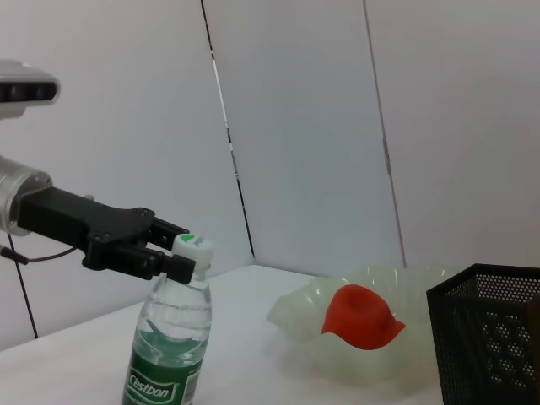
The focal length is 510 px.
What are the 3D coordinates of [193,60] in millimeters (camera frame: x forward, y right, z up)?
(909, -145, 254)

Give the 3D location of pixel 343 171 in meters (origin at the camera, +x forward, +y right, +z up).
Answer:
(0.723, 0.097, 0.045)

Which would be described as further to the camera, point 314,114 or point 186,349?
point 314,114

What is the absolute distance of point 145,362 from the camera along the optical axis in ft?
1.326

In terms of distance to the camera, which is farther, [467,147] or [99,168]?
[99,168]

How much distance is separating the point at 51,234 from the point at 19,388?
0.314m

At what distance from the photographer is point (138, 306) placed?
85.1 centimetres

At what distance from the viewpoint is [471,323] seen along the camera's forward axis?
34.6cm

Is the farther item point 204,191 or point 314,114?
point 204,191

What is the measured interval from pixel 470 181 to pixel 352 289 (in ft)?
0.580

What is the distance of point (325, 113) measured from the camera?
0.727m

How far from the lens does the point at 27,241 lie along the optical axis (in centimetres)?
79.2

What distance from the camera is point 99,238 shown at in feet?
1.249

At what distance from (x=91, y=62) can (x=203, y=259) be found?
0.545 meters

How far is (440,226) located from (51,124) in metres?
0.591

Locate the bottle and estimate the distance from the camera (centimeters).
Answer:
[168,351], 40.3 centimeters

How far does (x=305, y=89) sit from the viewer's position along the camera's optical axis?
0.748 m

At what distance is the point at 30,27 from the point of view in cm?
77.4
